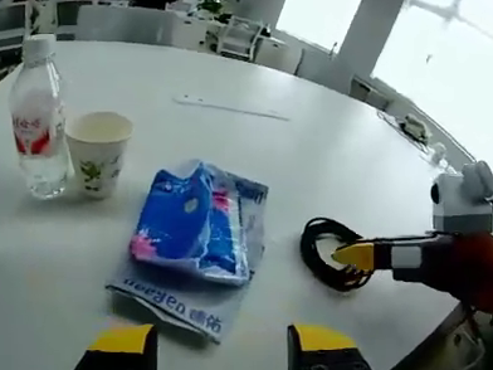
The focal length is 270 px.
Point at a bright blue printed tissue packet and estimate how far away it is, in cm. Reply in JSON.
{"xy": [191, 232], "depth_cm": 24.0}
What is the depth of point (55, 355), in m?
0.154
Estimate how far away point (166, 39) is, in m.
0.961
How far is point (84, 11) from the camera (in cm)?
75.5
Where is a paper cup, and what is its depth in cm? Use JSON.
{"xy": [105, 156], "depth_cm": 23.7}
